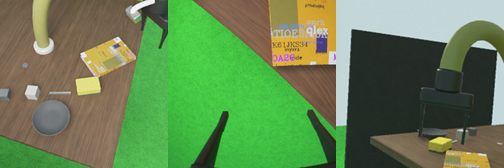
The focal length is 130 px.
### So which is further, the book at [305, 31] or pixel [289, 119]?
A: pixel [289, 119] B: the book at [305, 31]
A

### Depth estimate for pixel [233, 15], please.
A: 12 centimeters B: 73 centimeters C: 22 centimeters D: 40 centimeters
C

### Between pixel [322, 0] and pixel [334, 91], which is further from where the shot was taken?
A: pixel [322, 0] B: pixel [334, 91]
B

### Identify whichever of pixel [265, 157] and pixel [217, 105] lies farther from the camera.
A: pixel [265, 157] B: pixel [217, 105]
A

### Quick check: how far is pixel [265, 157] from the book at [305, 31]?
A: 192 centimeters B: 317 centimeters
A

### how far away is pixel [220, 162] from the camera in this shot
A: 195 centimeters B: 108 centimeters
A

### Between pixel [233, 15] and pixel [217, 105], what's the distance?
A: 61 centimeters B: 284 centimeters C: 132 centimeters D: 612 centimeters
C

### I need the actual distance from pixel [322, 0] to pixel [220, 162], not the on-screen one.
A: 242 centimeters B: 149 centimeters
A

